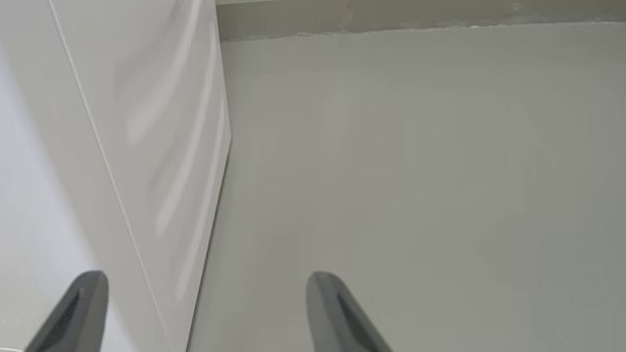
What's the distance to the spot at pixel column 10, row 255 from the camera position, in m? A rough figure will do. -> I'd estimate 0.25 m.
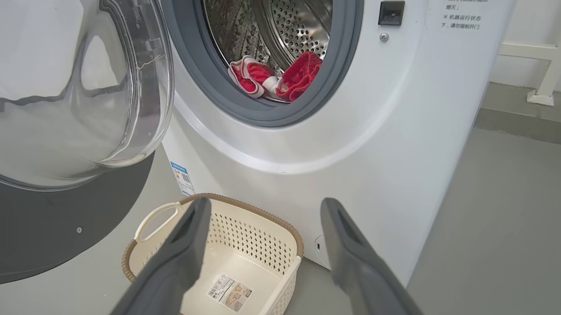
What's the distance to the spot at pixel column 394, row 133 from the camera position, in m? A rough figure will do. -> I'd estimate 0.31 m.
